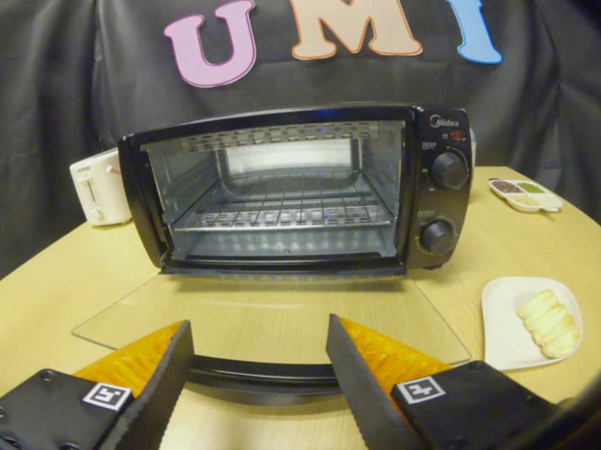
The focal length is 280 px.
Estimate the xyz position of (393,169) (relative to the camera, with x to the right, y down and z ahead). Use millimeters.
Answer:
(97, -64, 271)

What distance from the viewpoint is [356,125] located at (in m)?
0.22

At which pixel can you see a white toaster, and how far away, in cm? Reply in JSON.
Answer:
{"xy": [102, 188], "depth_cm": 43.4}

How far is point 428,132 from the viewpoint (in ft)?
0.69

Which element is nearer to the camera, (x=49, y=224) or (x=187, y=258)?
(x=187, y=258)

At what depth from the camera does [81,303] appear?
276mm

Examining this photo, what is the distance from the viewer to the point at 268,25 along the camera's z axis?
0.54 m

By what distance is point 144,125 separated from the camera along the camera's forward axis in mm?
732

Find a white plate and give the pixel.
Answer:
(506,333)

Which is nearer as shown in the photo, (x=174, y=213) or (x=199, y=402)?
(x=199, y=402)

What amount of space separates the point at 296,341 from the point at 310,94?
64.8cm

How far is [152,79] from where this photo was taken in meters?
0.65

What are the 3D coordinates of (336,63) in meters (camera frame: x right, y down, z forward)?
(0.107, -0.463, 0.588)

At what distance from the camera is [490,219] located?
0.41 meters

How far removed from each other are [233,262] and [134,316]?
14.3cm

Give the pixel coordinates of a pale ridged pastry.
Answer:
(549, 322)

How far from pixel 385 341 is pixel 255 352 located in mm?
157

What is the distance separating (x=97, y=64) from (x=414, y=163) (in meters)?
1.06

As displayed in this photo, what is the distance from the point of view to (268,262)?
0.985 feet

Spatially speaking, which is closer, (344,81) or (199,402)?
(199,402)

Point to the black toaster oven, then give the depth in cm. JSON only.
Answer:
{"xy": [299, 188], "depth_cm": 46.5}
